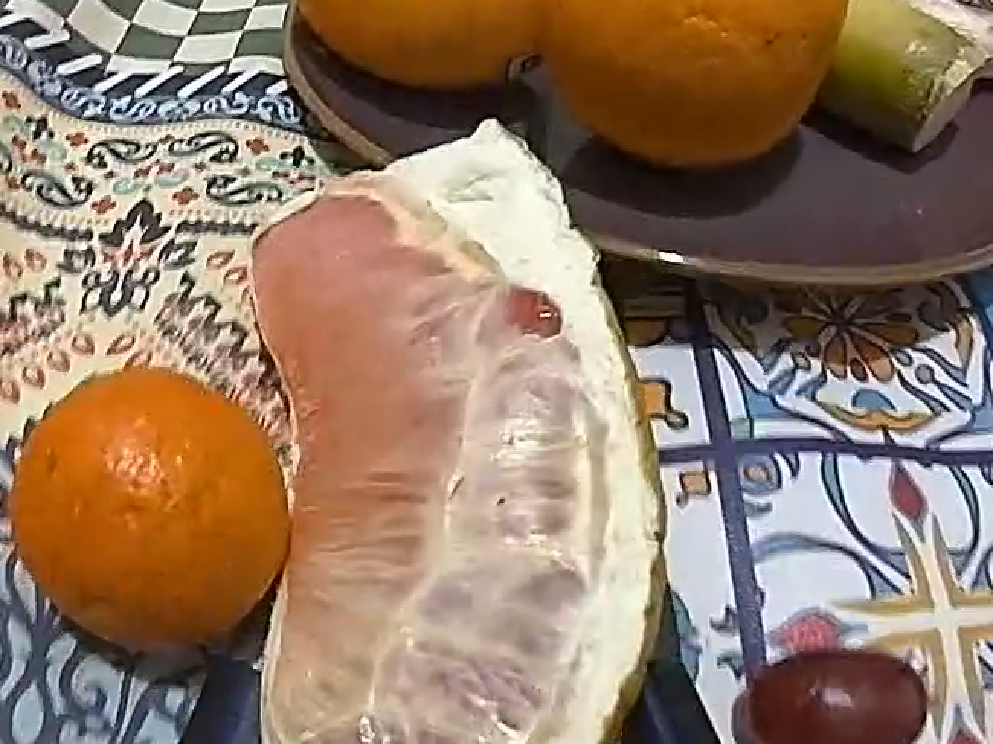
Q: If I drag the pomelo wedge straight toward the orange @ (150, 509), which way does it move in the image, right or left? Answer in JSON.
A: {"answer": "left"}
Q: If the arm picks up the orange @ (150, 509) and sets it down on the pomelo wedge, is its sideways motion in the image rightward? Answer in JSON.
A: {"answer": "yes"}
